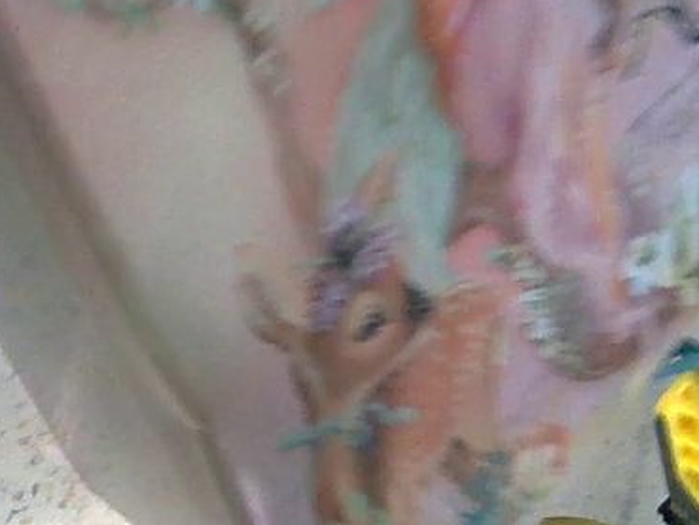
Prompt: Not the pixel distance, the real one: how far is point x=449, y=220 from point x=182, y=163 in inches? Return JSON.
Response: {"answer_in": 1.8}

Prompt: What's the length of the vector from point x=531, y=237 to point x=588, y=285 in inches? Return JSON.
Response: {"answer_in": 1.0}

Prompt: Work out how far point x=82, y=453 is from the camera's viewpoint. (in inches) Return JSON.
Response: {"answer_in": 6.0}

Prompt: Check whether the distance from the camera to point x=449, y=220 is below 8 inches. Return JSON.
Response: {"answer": true}

